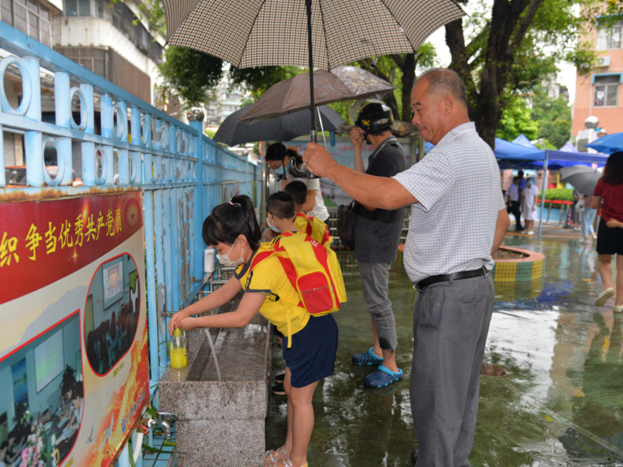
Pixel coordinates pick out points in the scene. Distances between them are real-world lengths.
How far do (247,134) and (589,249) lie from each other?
9.34m

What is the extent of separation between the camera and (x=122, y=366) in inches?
73.5

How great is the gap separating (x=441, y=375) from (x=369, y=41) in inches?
94.3

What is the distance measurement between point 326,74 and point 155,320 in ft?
9.83

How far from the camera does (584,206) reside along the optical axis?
13.5 m

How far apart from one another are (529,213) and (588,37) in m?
16.0

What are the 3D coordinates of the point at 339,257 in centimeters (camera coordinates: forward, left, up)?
(922, -54, -47)

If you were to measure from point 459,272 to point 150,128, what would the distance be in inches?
60.4

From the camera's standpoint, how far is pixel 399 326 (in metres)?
5.08

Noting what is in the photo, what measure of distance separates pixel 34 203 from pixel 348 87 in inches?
135

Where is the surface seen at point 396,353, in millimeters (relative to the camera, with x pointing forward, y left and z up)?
(4302, -774, -1091)

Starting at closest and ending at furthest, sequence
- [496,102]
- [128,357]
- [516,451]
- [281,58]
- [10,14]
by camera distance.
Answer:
[128,357] → [516,451] → [281,58] → [496,102] → [10,14]

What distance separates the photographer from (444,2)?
297 cm

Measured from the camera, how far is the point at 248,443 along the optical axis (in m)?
2.38

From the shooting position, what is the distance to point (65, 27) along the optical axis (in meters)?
17.0

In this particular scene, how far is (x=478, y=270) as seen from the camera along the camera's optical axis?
6.85 feet

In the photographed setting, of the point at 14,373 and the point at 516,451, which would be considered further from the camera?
the point at 516,451

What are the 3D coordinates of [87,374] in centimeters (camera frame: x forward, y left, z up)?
(155, 72, -45)

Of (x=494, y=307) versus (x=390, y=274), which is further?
(x=390, y=274)

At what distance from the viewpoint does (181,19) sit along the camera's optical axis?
2834mm

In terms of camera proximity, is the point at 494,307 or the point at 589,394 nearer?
the point at 589,394

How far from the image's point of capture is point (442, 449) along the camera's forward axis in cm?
207

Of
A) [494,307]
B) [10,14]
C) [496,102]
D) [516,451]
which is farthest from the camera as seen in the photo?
[10,14]
